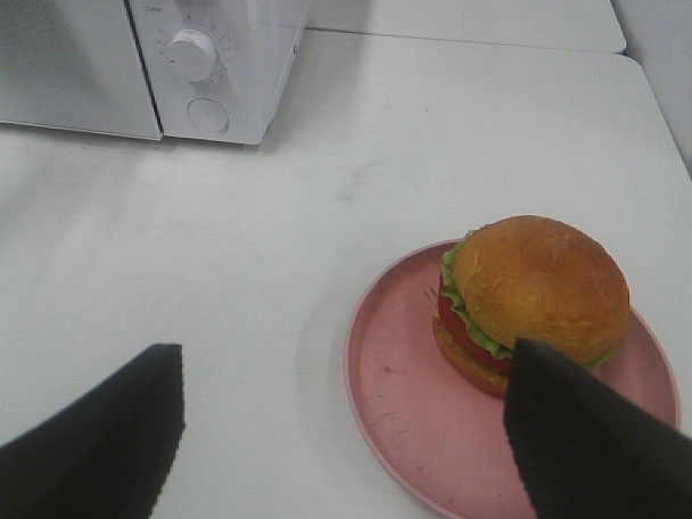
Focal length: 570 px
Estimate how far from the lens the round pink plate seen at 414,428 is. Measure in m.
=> Roughly 0.371 metres.
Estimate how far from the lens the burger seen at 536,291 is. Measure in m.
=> Roughly 0.324 metres.
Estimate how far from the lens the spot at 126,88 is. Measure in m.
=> Roughly 0.491 metres.
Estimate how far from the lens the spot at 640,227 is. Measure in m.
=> Roughly 0.493 metres.
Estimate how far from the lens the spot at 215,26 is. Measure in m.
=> Roughly 0.435 metres.
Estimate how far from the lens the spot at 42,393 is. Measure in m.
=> Roughly 0.385 metres.
